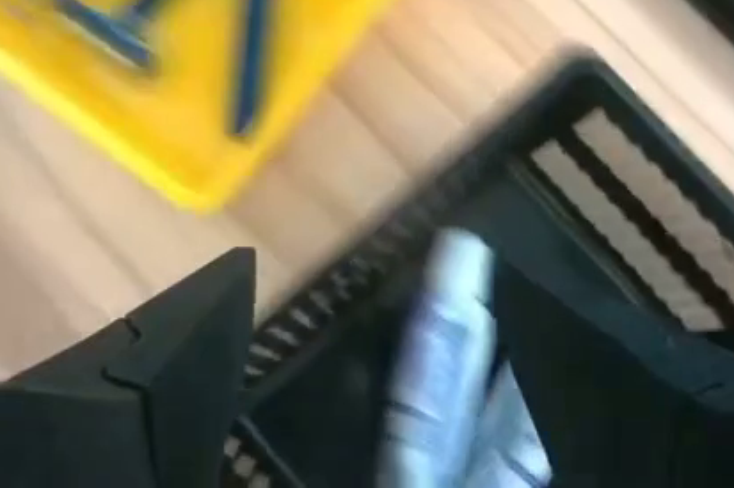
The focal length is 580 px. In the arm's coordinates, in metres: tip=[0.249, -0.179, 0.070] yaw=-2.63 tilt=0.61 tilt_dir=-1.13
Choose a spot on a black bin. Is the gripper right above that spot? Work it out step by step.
Black bin: pixel (658, 204)
Going straight down, the gripper lands at: (360, 286)
Gap right in the image ≈ 0.085 m
Gap up in the image ≈ 0.022 m
Image right, in the arm's axes = (cos(yaw), sin(yaw)) = (cos(-2.63), sin(-2.63)) = (-0.872, -0.490)
Image up, in the arm's axes = (-sin(yaw), cos(yaw)) = (0.490, -0.872)
Move = gap right × image right + gap up × image up = 0.085 × (-0.872, -0.490) + 0.022 × (0.490, -0.872) = (-0.063, -0.061) m
New position = tip + move = (0.249, -0.179) + (-0.063, -0.061) = (0.186, -0.240) m
Length of the move = √((-0.063)² + (-0.061)²) = 0.088 m
Lined up (within 0.02 m)? 0.088 ≥ 0.02, so no
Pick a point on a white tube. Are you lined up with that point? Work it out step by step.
White tube: pixel (445, 329)
Going straight down, the gripper lands at: (360, 286)
Gap right in the image ≈ 0.022 m
Gap up in the image ≈ -0.011 m
Image right, in the arm's axes = (cos(yaw), sin(yaw)) = (cos(-2.63), sin(-2.63)) = (-0.872, -0.490)
Image up, in the arm's axes = (-sin(yaw), cos(yaw)) = (0.490, -0.872)
Move = gap right × image right + gap up × image up = 0.022 × (-0.872, -0.490) + (-0.011) × (0.490, -0.872) = (-0.025, -0.001) m
New position = tip + move = (0.249, -0.179) + (-0.025, -0.001) = (0.224, -0.180) m
Length of the move = √((-0.025)² + (-0.001)²) = 0.025 m
Lined up (within 0.02 m)? 0.025 ≥ 0.02, so no
